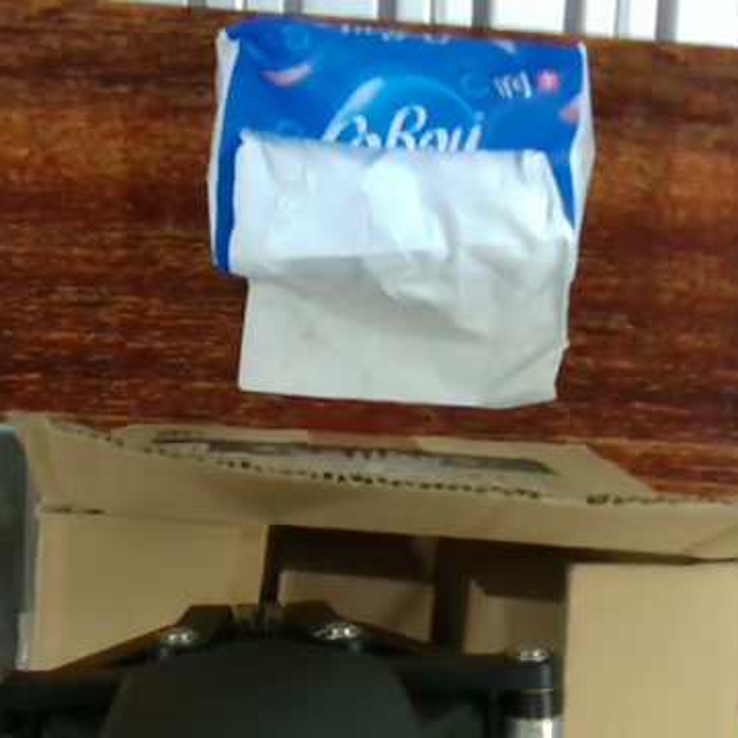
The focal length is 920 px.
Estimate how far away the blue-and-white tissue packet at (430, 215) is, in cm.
35.2
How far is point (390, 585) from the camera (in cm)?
35.5
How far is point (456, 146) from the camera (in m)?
0.35
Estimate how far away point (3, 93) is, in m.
0.39
